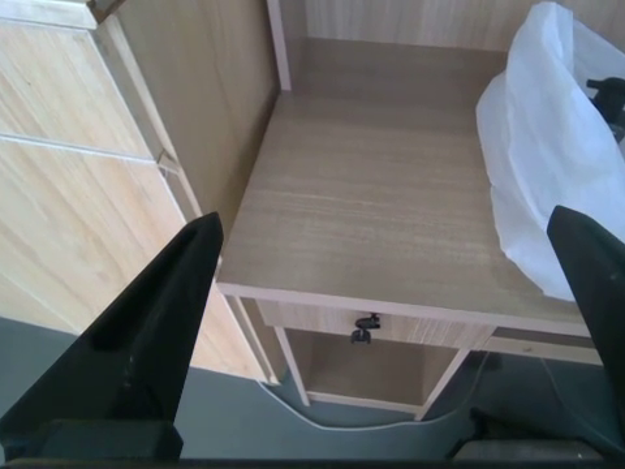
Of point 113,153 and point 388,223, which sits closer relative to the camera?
point 113,153

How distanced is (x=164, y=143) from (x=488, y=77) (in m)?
0.465

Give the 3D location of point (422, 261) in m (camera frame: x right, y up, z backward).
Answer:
(0.113, -0.028, -0.442)

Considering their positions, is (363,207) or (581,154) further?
(363,207)

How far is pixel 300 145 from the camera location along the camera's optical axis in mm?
549

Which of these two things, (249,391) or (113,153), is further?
(249,391)

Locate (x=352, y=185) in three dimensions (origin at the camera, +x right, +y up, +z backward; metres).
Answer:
(0.046, 0.056, -0.506)

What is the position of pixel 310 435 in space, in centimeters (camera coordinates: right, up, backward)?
(-0.4, -45.1, -96.9)

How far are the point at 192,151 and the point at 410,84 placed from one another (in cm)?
33.9

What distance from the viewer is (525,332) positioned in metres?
0.475

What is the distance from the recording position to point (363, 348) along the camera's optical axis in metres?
0.963

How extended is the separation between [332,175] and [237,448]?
2.410 ft

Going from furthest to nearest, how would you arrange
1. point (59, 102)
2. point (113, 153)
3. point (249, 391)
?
point (249, 391), point (113, 153), point (59, 102)

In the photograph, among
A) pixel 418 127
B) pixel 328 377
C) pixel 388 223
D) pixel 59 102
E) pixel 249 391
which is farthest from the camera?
pixel 249 391

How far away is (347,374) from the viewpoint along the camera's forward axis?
0.934 metres

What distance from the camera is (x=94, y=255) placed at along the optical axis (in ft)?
1.981

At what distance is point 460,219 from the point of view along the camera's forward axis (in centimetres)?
47.1

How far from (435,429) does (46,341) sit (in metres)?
1.007

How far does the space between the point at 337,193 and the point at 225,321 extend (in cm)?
31.7

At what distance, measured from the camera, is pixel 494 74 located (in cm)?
61.7

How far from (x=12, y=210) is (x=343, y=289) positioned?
418 millimetres

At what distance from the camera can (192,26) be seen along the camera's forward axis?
0.397m

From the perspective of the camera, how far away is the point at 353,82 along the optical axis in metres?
0.618
